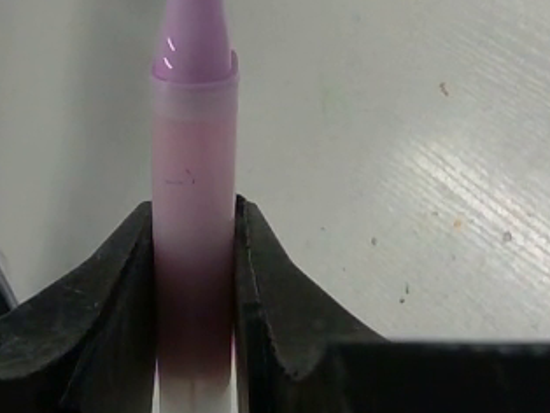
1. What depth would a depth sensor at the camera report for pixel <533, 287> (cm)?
It's roughly 26.7cm from the lens.
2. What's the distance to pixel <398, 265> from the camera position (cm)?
Around 31.0cm.
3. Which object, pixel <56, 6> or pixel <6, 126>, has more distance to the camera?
I think pixel <6, 126>.
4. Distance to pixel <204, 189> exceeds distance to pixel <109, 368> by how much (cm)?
3.8cm behind.
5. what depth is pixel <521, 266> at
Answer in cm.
Estimated at 27.0cm.
